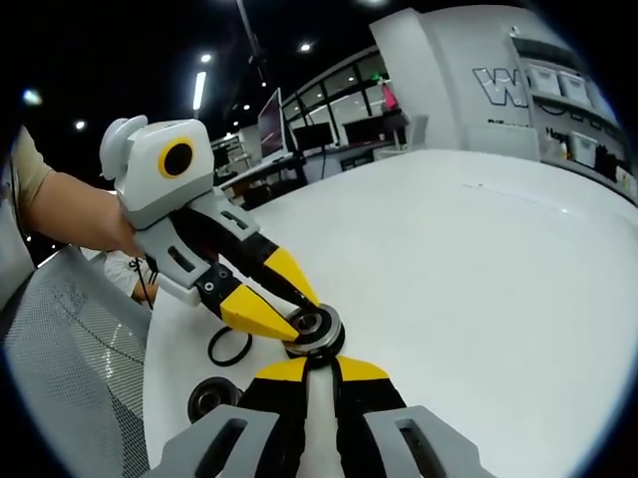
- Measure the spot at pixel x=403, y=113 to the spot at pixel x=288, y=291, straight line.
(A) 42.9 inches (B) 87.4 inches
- (B)
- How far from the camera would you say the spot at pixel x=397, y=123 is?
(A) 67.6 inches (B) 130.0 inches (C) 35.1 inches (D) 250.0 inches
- (A)
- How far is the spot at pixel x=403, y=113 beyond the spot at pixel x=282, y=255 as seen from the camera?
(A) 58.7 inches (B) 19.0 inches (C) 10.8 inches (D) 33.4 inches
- (A)
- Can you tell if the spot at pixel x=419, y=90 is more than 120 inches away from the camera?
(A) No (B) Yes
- (A)
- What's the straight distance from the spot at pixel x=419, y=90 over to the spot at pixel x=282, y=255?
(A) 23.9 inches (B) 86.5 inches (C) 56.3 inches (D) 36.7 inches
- (B)
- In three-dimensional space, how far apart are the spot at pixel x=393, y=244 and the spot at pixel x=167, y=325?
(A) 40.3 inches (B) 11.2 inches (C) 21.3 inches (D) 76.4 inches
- (B)
